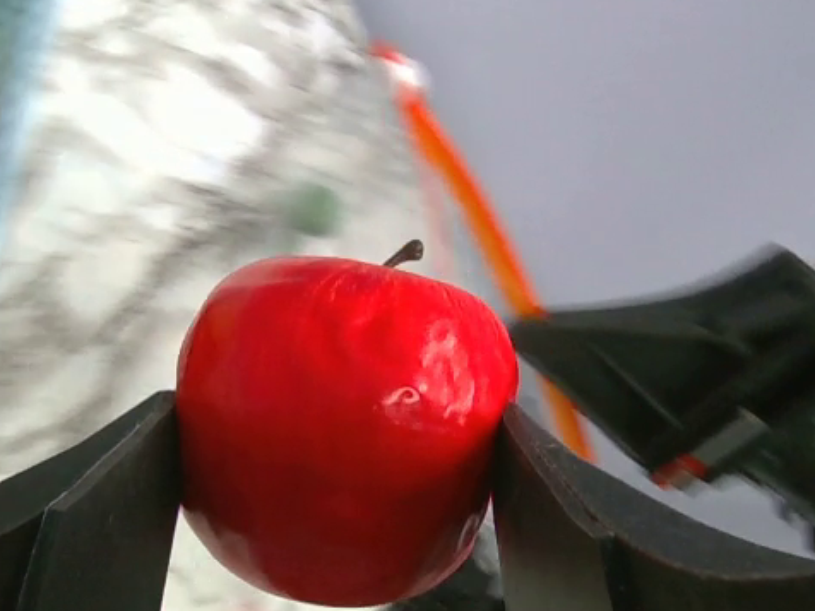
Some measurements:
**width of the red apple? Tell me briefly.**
Around 62 millimetres, I'd say.

